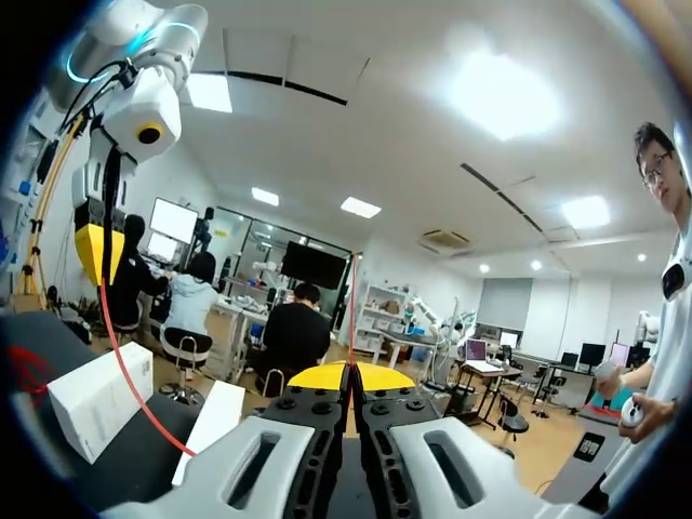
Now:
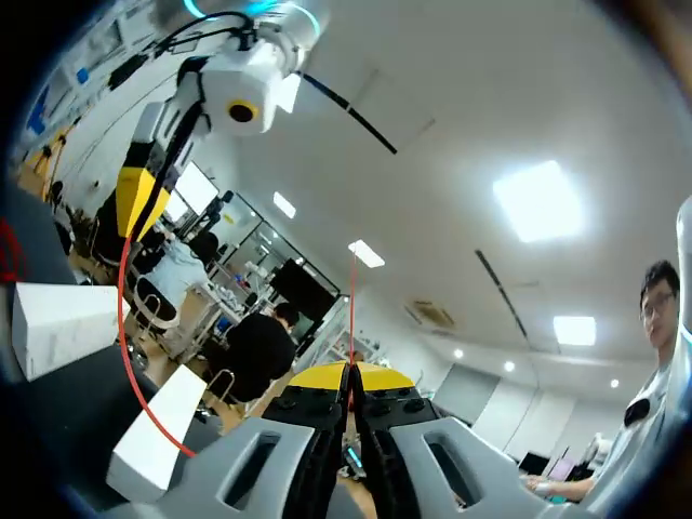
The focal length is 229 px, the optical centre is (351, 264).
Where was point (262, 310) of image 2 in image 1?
[284, 301]
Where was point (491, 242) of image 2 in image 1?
[472, 152]
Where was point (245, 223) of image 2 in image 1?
[238, 229]
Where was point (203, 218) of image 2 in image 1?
[196, 244]
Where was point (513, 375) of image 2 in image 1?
[543, 273]
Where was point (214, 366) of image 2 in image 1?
[262, 371]
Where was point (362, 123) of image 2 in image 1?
[303, 90]
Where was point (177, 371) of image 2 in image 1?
[213, 389]
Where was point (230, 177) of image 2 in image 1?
[206, 196]
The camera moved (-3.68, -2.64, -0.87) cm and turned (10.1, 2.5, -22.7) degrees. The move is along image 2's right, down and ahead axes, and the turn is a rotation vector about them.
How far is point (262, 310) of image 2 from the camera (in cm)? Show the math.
In image 1: (284, 301)
Lens distortion: too large to triangulate
Estimated depth ≈ 201.1 cm
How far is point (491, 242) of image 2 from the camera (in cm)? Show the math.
In image 1: (472, 152)
Lens distortion: too large to triangulate
Estimated depth ≈ 190.4 cm
